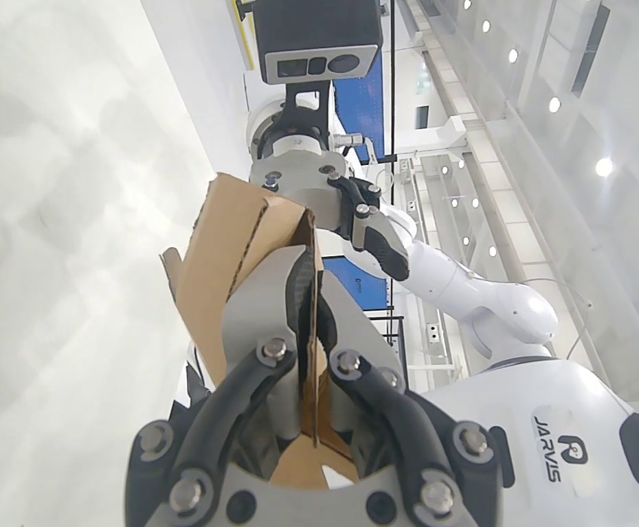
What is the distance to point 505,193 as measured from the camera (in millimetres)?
5278

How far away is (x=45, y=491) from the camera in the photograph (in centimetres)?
26.1

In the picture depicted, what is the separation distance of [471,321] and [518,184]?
18.379 feet

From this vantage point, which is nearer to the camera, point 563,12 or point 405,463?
point 405,463

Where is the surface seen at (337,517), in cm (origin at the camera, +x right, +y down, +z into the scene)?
(0.3, 4.5, 5.5)

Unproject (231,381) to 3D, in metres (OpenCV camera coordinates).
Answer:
(-0.022, 0.029, 0.080)

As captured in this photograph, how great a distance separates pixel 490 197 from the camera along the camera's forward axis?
5423mm

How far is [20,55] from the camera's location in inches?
10.60

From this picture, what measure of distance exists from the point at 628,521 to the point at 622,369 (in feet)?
15.707

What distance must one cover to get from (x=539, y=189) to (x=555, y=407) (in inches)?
214.24

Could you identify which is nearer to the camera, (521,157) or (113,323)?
(113,323)

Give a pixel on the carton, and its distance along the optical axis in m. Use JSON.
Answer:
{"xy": [225, 251], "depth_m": 0.118}

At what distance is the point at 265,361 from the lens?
0.085 metres

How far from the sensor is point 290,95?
0.819 ft

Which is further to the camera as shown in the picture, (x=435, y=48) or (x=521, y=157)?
(x=435, y=48)

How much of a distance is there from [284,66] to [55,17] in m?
0.301

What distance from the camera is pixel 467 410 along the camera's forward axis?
0.448 m

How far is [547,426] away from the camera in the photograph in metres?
0.378
